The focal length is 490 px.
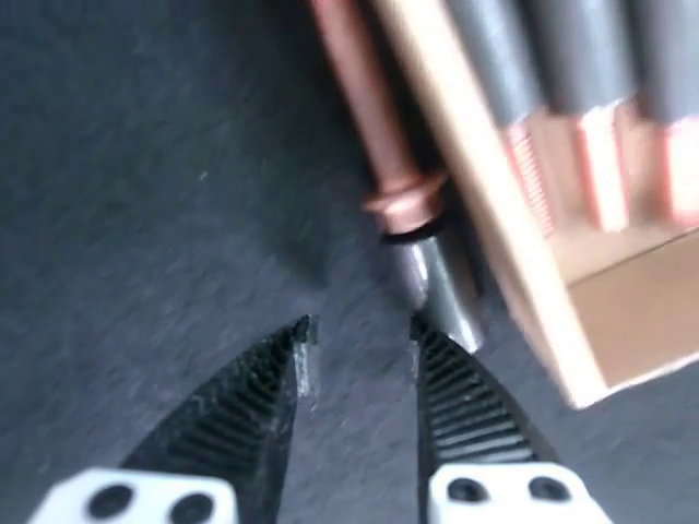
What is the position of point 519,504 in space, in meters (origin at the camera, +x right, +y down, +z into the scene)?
(0.026, 0.037, 0.073)

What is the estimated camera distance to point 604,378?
0.126 meters

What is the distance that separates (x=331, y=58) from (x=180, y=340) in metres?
0.086

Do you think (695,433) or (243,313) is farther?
(695,433)

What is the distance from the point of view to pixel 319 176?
0.128m

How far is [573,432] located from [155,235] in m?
0.148

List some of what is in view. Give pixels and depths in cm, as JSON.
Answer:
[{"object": "grey sleeve", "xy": [440, 285], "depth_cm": 13.6}]

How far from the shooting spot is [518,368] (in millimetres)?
158

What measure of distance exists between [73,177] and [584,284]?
14.5 cm

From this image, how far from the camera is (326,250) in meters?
0.135

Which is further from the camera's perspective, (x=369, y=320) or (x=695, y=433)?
(x=695, y=433)

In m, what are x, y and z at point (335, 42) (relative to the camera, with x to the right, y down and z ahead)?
(-0.002, -0.047, 0.110)

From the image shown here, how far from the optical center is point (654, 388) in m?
0.165

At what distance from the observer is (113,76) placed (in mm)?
116

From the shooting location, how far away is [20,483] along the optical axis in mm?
155

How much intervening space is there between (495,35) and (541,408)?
119 millimetres

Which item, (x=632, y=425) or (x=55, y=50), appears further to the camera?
(x=632, y=425)

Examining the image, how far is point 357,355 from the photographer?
0.488ft
